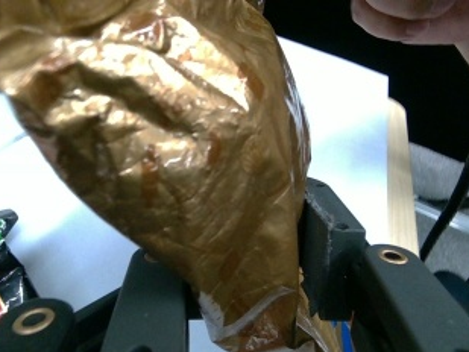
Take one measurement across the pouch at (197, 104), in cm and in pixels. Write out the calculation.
Physical span ≈ 5.0 cm
Endpoints: (94, 211), (271, 28)
Span in the image = √((271 − 94)² + (211 − 28)²) = 255 px
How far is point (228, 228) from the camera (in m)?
0.063
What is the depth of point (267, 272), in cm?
7.0
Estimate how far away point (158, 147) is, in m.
0.053
